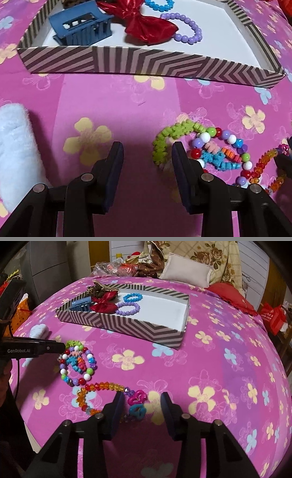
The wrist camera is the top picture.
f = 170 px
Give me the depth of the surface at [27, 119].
That's 9.6 centimetres.
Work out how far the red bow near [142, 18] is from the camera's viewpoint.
It's 17.6 centimetres away.
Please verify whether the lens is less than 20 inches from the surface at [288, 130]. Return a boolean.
True
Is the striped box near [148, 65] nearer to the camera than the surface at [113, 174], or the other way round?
Pretty sure it's the surface at [113, 174].
